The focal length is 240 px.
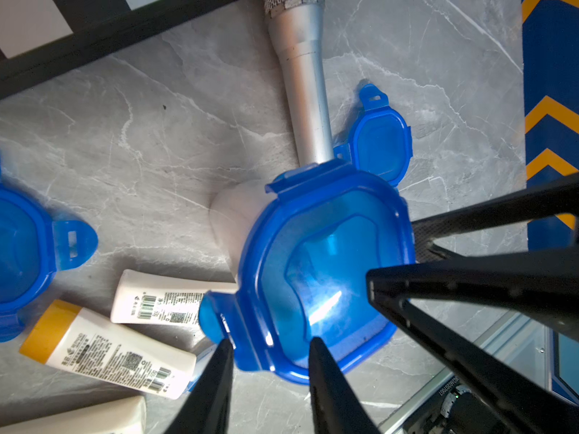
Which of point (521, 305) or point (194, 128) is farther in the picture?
point (194, 128)

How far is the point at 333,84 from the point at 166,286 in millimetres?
238

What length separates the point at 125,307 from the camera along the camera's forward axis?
0.565 ft

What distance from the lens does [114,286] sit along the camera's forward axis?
19.0cm

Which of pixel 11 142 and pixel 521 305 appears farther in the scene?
pixel 11 142

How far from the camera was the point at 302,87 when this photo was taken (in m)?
0.205

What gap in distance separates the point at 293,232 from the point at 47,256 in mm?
182

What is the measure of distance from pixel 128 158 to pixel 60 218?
63mm

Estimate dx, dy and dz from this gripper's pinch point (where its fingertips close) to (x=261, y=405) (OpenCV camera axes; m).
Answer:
(-0.025, 0.147, 0.176)

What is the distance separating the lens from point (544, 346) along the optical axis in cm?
57.1

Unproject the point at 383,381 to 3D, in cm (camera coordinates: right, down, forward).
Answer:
(13.1, 21.7, 35.7)

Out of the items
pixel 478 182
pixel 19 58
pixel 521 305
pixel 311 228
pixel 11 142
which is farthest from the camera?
pixel 478 182

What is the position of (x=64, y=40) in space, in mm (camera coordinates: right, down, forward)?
(-131, -97, 131)

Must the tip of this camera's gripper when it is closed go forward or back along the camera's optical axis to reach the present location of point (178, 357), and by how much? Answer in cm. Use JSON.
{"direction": "forward", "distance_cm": 10.5}

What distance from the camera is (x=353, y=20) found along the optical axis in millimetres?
252

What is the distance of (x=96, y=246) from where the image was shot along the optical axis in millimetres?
179

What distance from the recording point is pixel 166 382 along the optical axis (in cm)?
19.3

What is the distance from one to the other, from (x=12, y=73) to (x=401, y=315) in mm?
238

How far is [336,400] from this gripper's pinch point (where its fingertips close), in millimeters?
34

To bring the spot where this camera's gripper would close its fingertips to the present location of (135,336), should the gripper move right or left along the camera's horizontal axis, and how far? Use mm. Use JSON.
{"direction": "left", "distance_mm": 116}

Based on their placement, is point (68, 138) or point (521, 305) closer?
point (521, 305)

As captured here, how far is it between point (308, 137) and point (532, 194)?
0.152 m

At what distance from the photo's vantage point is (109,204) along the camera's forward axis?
0.593 feet

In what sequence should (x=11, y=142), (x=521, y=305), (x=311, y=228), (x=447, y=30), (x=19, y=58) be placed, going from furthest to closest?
1. (x=447, y=30)
2. (x=11, y=142)
3. (x=19, y=58)
4. (x=311, y=228)
5. (x=521, y=305)

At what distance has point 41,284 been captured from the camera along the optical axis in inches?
6.15

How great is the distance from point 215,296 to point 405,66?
1.049 feet

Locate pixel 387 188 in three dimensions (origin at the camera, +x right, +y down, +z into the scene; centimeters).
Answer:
(4.1, -1.1, 10.5)
